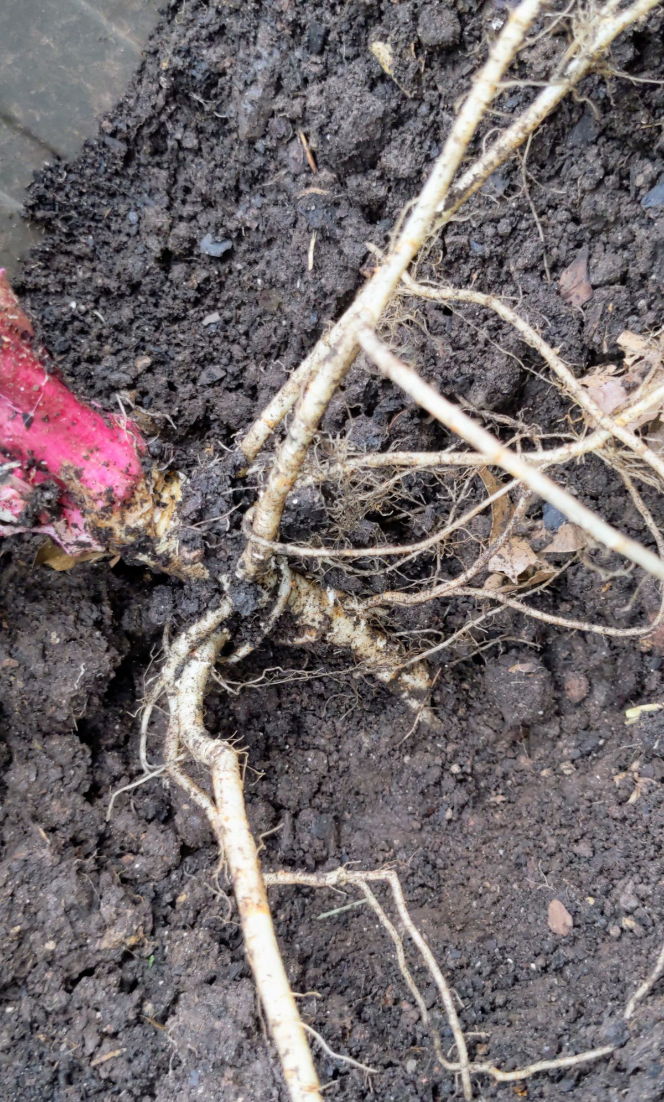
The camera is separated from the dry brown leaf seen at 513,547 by 18.8 cm.
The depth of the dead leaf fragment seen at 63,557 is 19.1 cm.
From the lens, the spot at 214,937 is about 17.7 cm away.
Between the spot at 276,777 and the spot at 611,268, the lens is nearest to the spot at 611,268.
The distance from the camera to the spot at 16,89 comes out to 17.9 cm.
